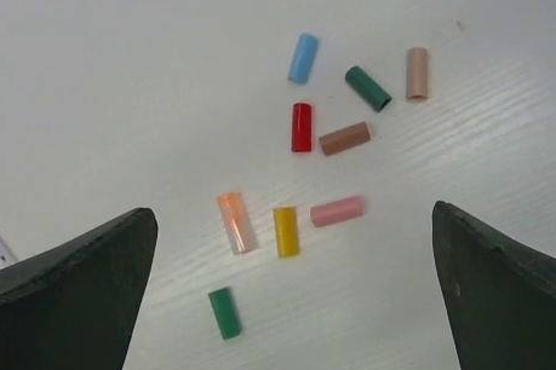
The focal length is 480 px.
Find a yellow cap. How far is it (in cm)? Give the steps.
Location: (286, 225)
Edges: (284, 207), (288, 256)
Size in the image = √((288 − 284)² + (256 − 207)²) = 49 px
Actual size ≈ 3.0 cm
Depth = focal length × actual size ÷ size in the image = 480 × 3.0 ÷ 49 = 29.4 cm
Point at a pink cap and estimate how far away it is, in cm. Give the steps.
Location: (348, 208)
Edges: (312, 218), (363, 204)
Size in the image = √((363 − 312)² + (218 − 204)²) = 53 px
Actual size ≈ 3.2 cm
Depth = focal length × actual size ÷ size in the image = 480 × 3.2 ÷ 53 = 29.0 cm
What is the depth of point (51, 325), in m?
0.09
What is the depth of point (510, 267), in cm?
9.4
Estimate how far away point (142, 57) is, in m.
0.34
